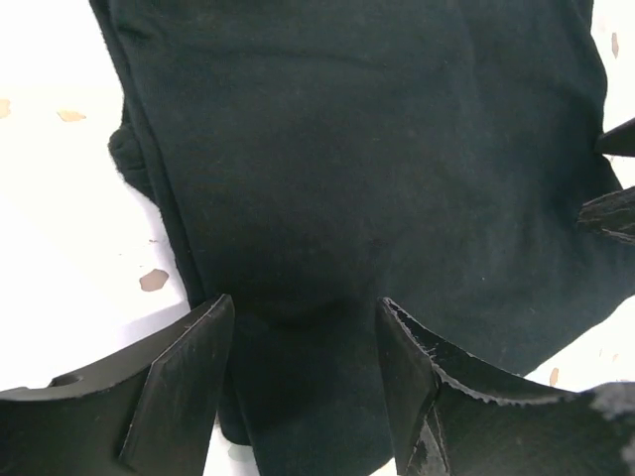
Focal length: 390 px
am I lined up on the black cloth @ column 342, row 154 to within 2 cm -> no
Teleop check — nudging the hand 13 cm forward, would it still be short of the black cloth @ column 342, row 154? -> no
